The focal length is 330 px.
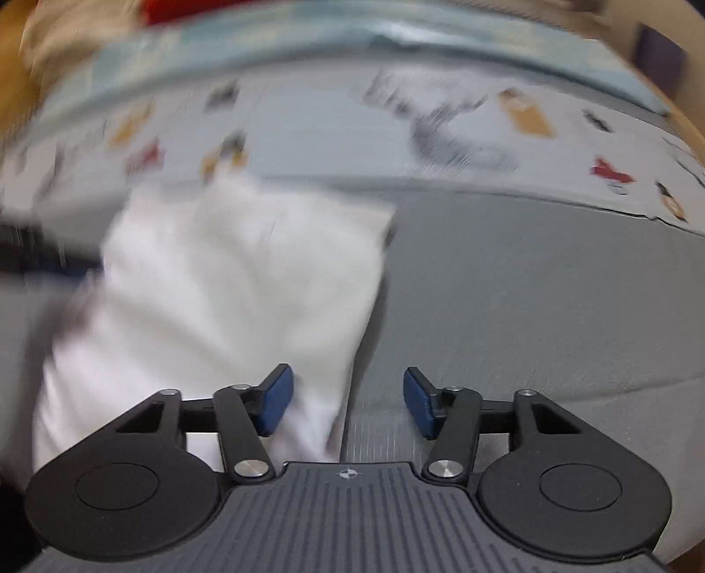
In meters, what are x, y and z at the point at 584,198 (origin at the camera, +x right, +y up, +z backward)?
(0.253, 0.105, -0.280)

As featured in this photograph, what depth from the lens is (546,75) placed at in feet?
1.473

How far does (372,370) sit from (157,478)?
0.162 metres

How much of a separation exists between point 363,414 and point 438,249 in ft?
0.449

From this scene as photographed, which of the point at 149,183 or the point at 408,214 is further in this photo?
the point at 149,183

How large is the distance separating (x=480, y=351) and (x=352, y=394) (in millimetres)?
89

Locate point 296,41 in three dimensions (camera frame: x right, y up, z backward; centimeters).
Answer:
(-10.1, 48.4, -48.5)

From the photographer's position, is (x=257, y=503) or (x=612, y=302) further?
(x=612, y=302)

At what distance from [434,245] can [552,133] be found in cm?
28.6

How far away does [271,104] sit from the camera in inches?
15.07

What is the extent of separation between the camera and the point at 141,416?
7.5 cm

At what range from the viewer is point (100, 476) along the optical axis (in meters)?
0.044

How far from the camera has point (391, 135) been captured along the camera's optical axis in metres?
0.330

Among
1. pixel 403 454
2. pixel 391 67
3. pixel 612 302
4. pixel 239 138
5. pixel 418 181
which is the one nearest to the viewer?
pixel 403 454

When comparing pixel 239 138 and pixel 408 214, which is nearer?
pixel 408 214

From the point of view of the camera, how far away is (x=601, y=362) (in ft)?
0.636

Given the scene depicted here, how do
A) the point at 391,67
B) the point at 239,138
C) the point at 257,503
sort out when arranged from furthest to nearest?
the point at 391,67
the point at 239,138
the point at 257,503

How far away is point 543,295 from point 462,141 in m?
0.199

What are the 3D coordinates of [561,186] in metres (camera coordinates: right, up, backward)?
(0.227, 0.117, -0.288)

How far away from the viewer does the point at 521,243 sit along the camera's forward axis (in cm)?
25.0

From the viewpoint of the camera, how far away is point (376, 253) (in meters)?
0.230

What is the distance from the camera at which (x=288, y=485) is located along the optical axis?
53 mm

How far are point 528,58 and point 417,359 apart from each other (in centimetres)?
66.2
